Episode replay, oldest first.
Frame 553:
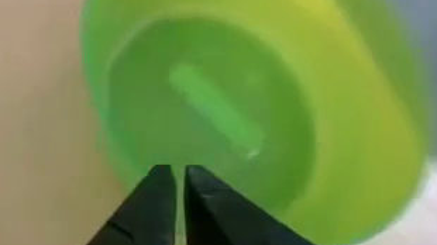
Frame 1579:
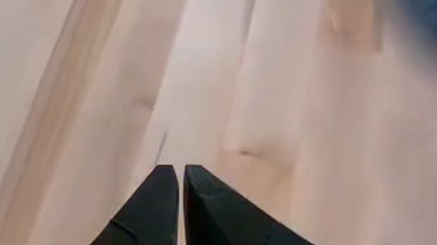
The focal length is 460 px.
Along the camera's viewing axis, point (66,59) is 29.2 centimetres out.
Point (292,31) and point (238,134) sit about 8.7 centimetres from each other.
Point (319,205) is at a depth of 27.1 centimetres.
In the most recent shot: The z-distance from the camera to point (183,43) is 30.8 centimetres.
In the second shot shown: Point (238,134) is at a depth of 28.4 centimetres.
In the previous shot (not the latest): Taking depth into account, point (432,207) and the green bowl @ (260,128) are 8.2 centimetres apart.
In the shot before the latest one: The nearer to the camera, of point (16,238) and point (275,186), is point (16,238).
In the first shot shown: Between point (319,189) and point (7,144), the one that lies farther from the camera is point (319,189).
